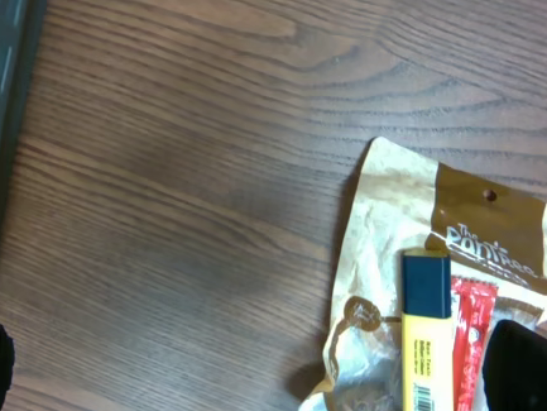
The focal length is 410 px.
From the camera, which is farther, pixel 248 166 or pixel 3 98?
pixel 248 166

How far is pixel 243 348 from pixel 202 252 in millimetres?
72

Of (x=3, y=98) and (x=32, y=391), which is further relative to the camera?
(x=32, y=391)

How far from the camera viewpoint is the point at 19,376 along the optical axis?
0.281 metres

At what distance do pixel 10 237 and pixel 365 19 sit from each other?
27.3 centimetres

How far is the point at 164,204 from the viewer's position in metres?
0.265

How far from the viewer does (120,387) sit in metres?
0.283

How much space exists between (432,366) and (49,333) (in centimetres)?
24.9

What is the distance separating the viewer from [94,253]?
0.269 metres

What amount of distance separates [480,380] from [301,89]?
0.206m

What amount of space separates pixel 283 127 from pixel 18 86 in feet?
0.557

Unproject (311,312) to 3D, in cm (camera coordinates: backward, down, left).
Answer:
(-27.8, 7.1, -2.4)

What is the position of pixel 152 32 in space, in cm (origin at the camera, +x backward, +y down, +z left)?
(-25.0, -10.9, 7.6)

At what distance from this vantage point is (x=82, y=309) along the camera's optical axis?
274mm

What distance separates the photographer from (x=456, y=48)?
0.841 feet

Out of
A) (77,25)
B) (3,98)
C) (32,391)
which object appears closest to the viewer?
(3,98)

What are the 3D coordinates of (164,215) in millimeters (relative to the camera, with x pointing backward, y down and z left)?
(-266, 7, 72)

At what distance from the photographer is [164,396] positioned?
0.935 feet

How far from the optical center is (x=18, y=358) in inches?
10.99

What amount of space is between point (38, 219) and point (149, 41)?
0.462 feet

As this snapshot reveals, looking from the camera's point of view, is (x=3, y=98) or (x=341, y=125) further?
(x=341, y=125)

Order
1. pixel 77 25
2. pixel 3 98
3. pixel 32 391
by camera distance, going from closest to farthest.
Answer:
1. pixel 3 98
2. pixel 77 25
3. pixel 32 391

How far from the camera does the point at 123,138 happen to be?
0.259 meters
